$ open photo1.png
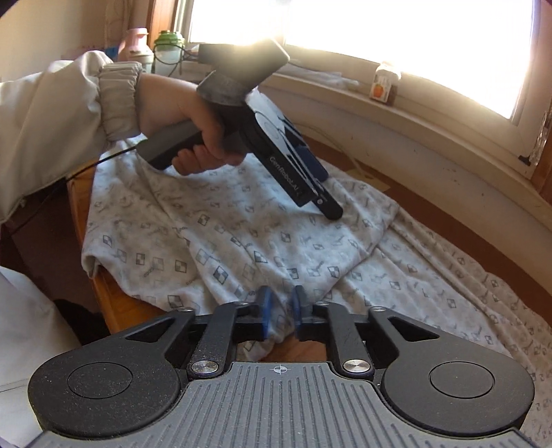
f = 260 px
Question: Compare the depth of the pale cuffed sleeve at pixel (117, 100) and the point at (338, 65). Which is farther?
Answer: Farther: the point at (338, 65)

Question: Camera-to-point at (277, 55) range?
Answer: Maybe 16.5 cm.

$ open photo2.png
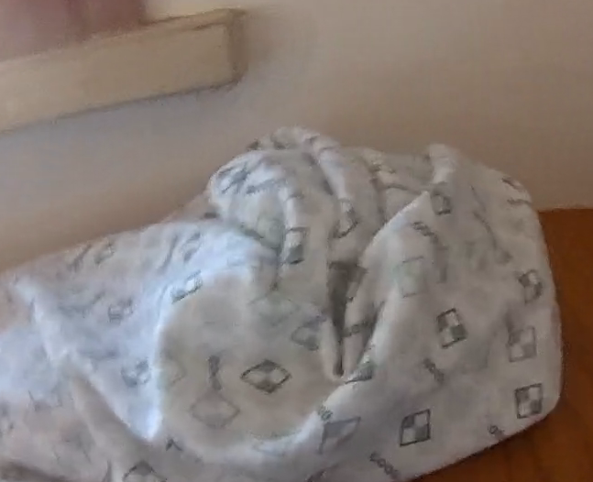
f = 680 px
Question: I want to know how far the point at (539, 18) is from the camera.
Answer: Close to 27.8 cm.

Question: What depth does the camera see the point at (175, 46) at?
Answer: It's roughly 25.7 cm from the lens.

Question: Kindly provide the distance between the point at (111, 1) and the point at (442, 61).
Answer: Looks like 14.2 cm.

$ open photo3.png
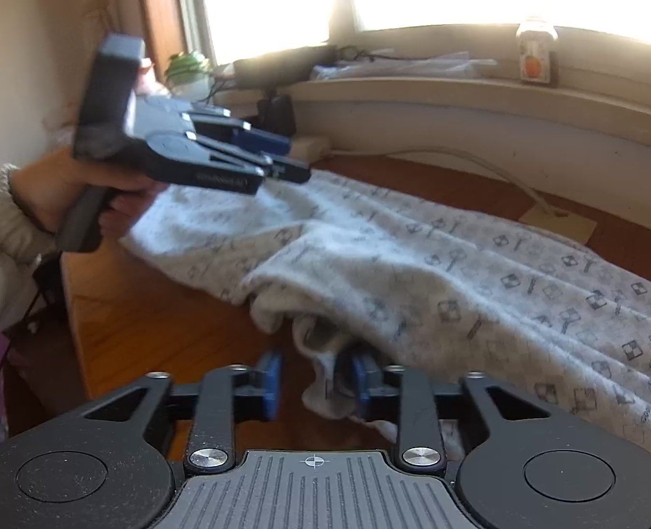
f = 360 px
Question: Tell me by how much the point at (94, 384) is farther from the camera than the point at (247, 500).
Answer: Close to 14.6 cm.

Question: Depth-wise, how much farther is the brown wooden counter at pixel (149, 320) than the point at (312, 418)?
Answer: by 9.1 cm

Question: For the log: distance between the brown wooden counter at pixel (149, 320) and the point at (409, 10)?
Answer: About 55.2 cm apart.

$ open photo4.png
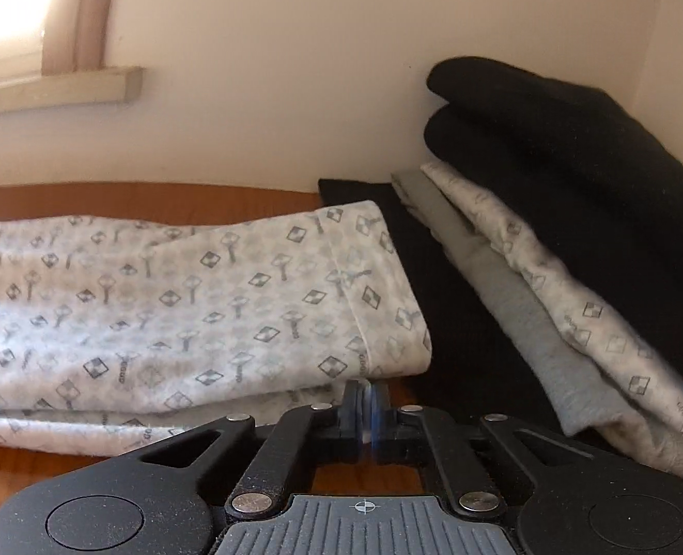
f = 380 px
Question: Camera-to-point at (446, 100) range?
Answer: The camera is 30.8 cm from the point at (446, 100).

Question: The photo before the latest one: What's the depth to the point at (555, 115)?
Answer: Maybe 25.7 cm.

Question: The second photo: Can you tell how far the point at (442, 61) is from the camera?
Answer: The point at (442, 61) sits about 28.8 cm away.

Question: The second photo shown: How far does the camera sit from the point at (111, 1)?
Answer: About 27.2 cm from the camera.

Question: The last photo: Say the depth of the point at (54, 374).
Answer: Roughly 13.4 cm.

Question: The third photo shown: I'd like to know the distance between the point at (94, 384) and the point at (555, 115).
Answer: About 42.0 cm apart.

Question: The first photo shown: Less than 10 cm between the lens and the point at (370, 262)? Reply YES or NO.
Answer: NO

